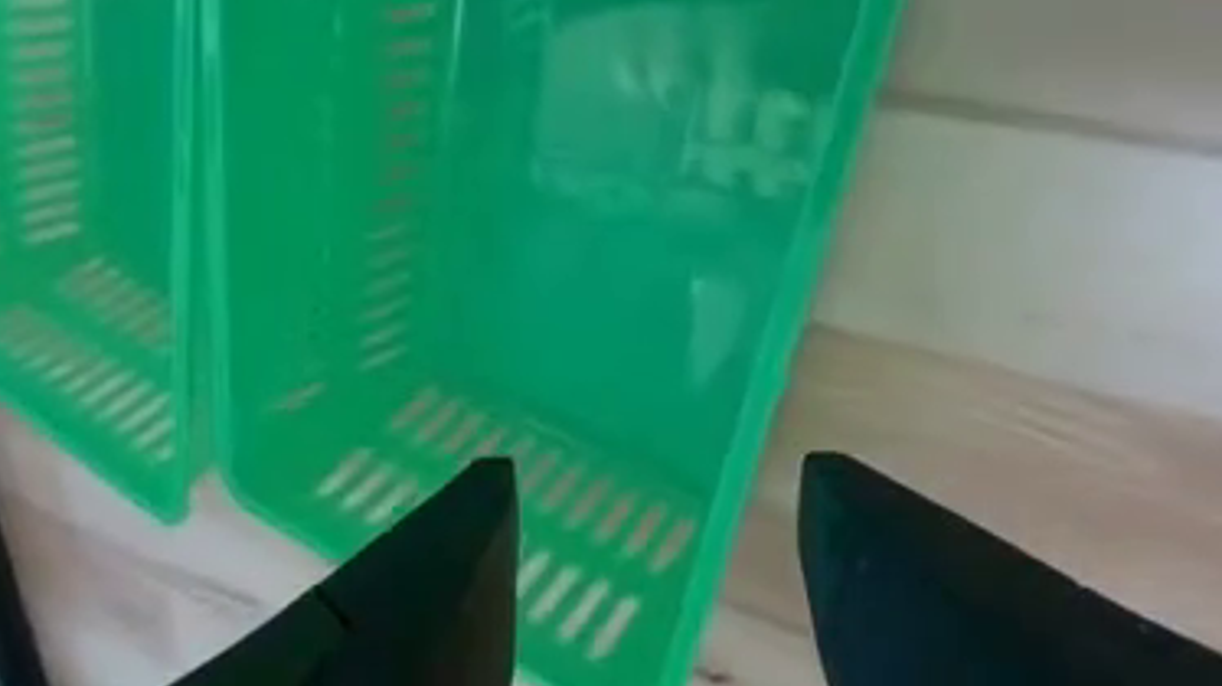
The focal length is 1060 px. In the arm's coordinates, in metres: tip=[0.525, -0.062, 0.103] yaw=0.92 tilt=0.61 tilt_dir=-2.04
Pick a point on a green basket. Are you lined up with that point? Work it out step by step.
Green basket: at (553, 17)
Spot straight below the gripper: (952, 219)
Error right in the image ≈ -0.081 m
Error up in the image ≈ 0.027 m
Image right, in the arm's axes = (cos(yaw), sin(yaw)) = (cos(0.92), sin(0.92)) = (0.606, 0.796)
Image up, in the arm's axes = (-sin(yaw), cos(yaw)) = (-0.796, 0.606)
Move = error right × image right + error up × image up = -0.081 × (0.606, 0.796) + 0.027 × (-0.796, 0.606) = (-0.071, -0.048) m
Target = tip + move = (0.525, -0.062) + (-0.071, -0.048) = (0.454, -0.110) m
Distance to move = √((-0.071)² + (-0.048)²) = 0.086 m
Lined up (within 0.02 m)? 0.086 ≥ 0.02, so no
